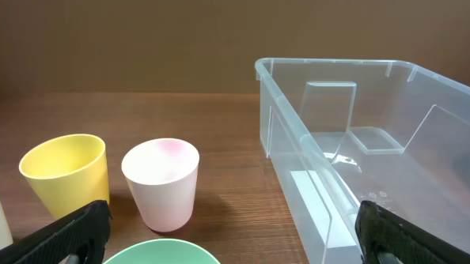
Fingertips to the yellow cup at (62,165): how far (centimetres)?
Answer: 28.3
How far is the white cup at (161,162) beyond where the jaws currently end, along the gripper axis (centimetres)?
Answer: 18.0
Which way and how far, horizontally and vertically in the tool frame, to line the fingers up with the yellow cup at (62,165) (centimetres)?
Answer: 20.0 left / 10.3 down
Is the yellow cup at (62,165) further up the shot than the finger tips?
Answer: yes
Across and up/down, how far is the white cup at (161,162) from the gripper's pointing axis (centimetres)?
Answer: 8.7 left / 10.3 down
